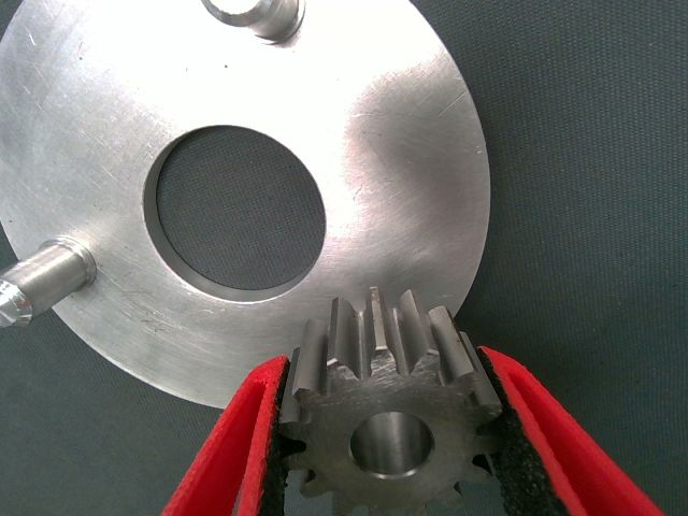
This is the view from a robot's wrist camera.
Input: Is the round silver disc @ [399, 151] out past 15 cm from the camera? True or false?
Output: false
Input: Of the point at [84, 17] and the point at [235, 289], which lies nearer to the camera?
Output: the point at [84, 17]
Input: How far off is the point at [618, 455] from the round silver disc @ [399, 151]?
Output: 13.8 cm
Input: Which has the larger distance to the camera, the point at [621, 413] or the point at [654, 153]?
Output: the point at [621, 413]
Input: Estimate how far the point at [84, 17] lies from the point at [621, 413] in the physical scene.
Output: 19.6 cm
Input: how far is the point at [524, 32] from the point at [202, 122] in real life
Output: 8.1 cm
